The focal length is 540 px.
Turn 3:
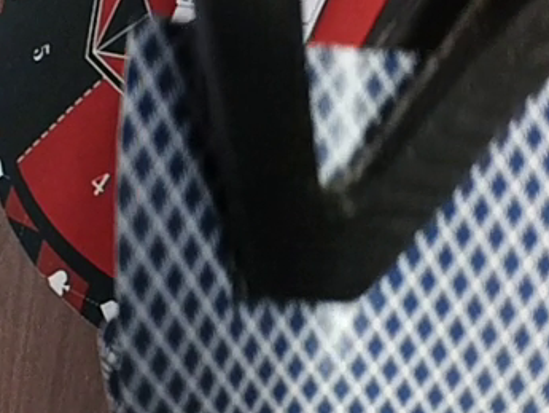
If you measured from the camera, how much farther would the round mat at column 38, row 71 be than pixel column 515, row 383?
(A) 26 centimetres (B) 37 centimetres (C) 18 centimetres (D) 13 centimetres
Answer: (A)
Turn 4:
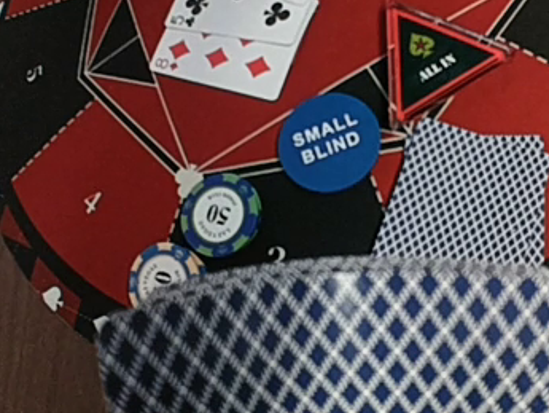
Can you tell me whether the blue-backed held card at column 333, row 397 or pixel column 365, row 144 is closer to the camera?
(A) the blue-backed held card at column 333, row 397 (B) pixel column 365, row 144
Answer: (A)
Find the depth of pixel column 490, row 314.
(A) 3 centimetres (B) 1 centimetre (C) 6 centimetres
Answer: (C)
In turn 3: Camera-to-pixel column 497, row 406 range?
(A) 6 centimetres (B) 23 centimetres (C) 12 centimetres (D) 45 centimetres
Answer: (A)
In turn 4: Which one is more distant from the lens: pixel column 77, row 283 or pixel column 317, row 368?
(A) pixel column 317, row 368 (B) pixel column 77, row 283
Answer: (B)
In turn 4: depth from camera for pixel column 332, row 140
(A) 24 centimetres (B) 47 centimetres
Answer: (A)
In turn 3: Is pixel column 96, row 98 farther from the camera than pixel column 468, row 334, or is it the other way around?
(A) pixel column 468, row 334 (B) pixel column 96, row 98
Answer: (B)
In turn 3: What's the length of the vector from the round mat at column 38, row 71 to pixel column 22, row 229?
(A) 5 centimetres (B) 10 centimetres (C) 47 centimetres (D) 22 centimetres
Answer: (B)
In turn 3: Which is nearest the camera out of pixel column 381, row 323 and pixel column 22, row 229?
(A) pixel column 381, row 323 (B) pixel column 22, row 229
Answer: (A)
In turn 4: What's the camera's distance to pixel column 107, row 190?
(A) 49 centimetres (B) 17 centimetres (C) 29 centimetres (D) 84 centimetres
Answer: (C)
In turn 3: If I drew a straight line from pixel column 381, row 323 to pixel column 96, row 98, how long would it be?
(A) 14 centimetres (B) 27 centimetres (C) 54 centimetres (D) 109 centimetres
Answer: (B)
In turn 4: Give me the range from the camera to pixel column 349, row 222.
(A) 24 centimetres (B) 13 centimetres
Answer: (A)
